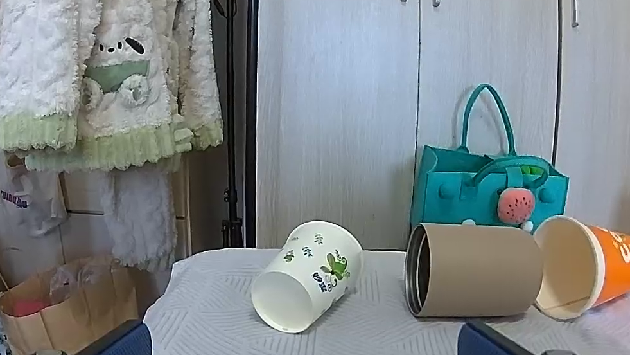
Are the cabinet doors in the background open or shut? Shut
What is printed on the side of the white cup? It has a green and dark blue print with small leaf-like shapes.
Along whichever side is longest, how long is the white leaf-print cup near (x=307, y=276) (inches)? Around 3.8 in.
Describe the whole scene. Several cup-like containers lie on a surface covered with a white textured cloth, with a teal bag behind them. Pale cabinet doors fill the background, and fluffy white and green clothing hangs on the left above a brown paper bag.
